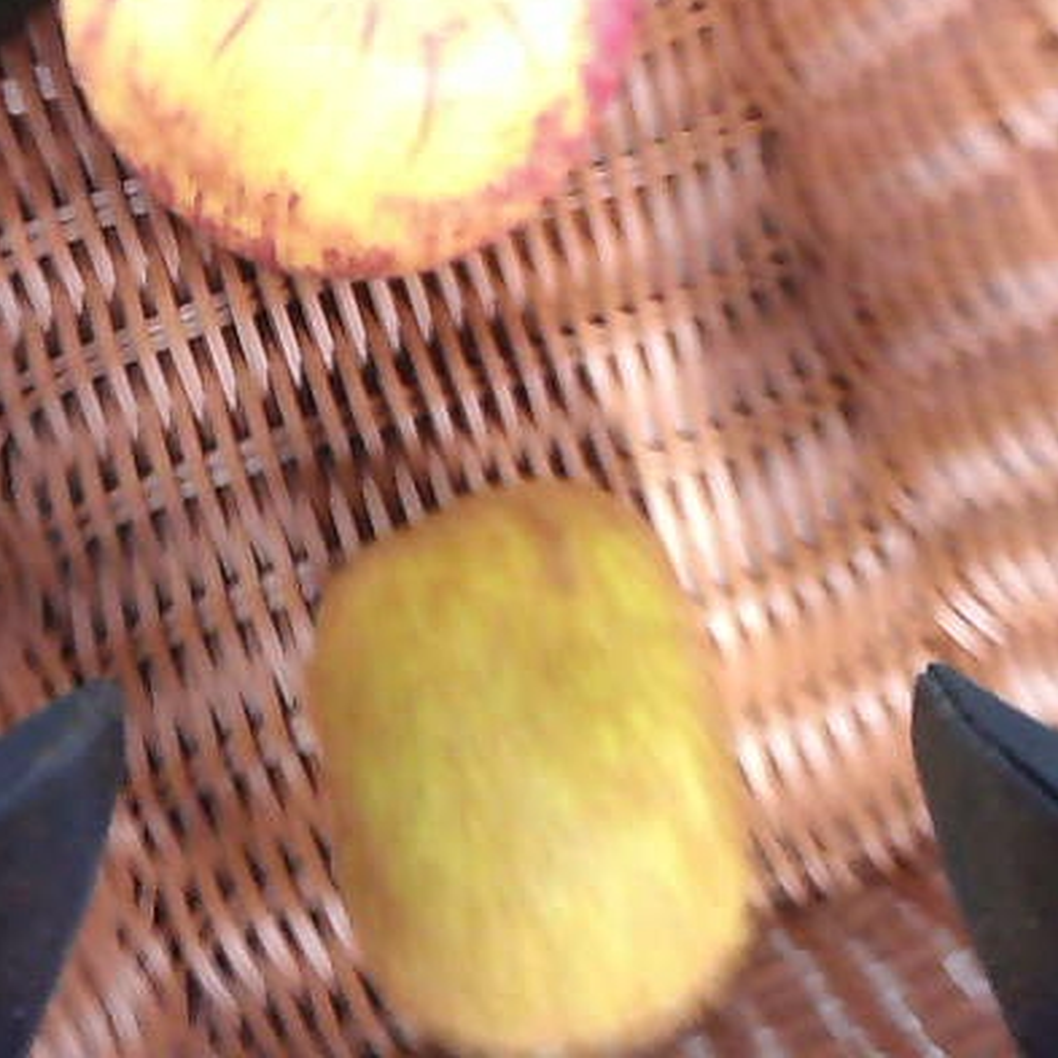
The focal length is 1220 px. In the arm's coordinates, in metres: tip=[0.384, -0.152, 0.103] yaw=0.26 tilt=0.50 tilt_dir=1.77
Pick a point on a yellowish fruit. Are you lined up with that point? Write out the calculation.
Yellowish fruit: at (529, 765)
Going straight down, the gripper lands at: (529, 695)
Offset right in the picture ≈ 0.000 m
Offset up in the picture ≈ -0.007 m
Picture right, in the arm's axes = (cos(yaw), sin(yaw)) = (cos(0.26), sin(0.26)) = (0.966, 0.257)
Picture up, in the arm's axes = (-sin(yaw), cos(yaw)) = (-0.257, 0.966)
Move = offset right × picture right + offset up × picture up = 0.000 × (0.966, 0.257) + (-0.007) × (-0.257, 0.966) = (0.002, -0.007) m
Goal = tip + move = (0.384, -0.152) + (0.002, -0.007) = (0.386, -0.159) m
Distance to move = √(0.002² + (-0.007)²) = 0.007 m
Lined up (within 0.02 m)? 0.007 < 0.02, so yes
